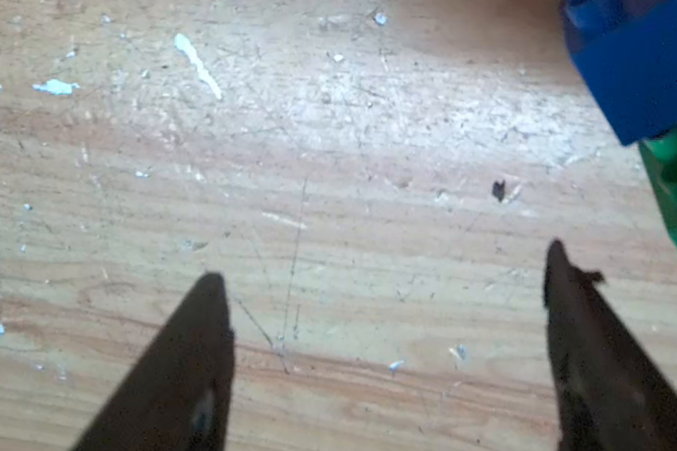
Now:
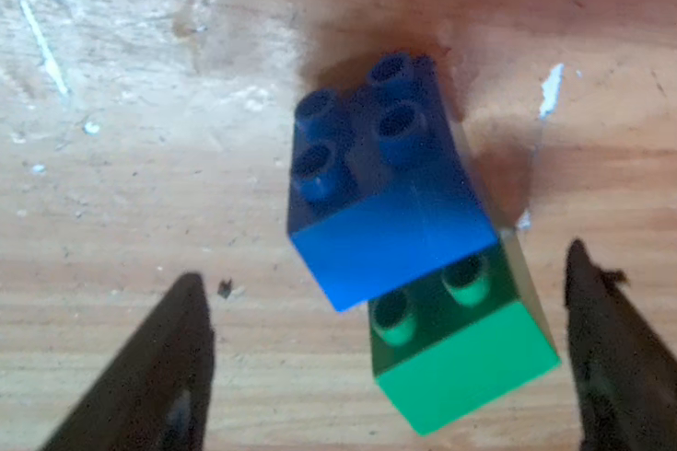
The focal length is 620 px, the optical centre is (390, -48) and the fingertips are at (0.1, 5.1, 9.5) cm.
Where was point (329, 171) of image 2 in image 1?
[600, 1]
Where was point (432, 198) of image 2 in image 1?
out of view
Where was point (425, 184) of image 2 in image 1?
out of view
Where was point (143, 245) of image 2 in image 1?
[424, 138]
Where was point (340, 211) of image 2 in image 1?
[614, 30]
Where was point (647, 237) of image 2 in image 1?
out of view
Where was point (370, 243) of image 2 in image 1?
[653, 63]
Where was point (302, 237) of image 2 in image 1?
[585, 55]
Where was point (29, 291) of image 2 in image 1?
[330, 181]
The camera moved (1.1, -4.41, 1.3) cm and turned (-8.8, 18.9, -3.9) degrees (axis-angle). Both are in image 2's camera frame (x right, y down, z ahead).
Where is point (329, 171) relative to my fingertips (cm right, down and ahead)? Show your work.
In image 1: (600, 1)
Lens distortion: small
With the camera's turn undone = (600, 1) rotated by (8.8, -18.9, 3.9) degrees = (387, -89)
Disparity in y = -89 − 171 = -260 px
Pixels from centre = -89 − (-48) = -41 px
Depth = (focal length × move down − pixels from centre × move ahead) ÷ disparity = (620 × (-4.41) − (-41) × 1.3) ÷ (-260) = (-2734.2 − (-53.3)) ÷ (-260) = -2680.9 ÷ (-260) = 10.3 cm
Right of the camera ≈ -1.0 cm
Down from the camera ≈ 3.4 cm
Offset = (right, down, depth) − fingertips = (-1.0, 3.4, 10.3) − (0.1, 5.1, 9.5) = (-1.1, -1.7, 0.8) cm
Would the fingertips close on that exact spot? maybe
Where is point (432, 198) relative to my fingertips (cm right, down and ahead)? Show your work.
In image 1: out of view, so can't triangulate
Estimated depth ≈ 10.5 cm
Right of the camera ≈ 0.7 cm
Down from the camera ≈ 3.9 cm
Offset = (right, down, depth) − fingertips = (0.7, 3.9, 10.5) − (0.1, 5.1, 9.5) = (0.6, -1.2, 1.0) cm
Would the fingertips close on that exact spot? maybe
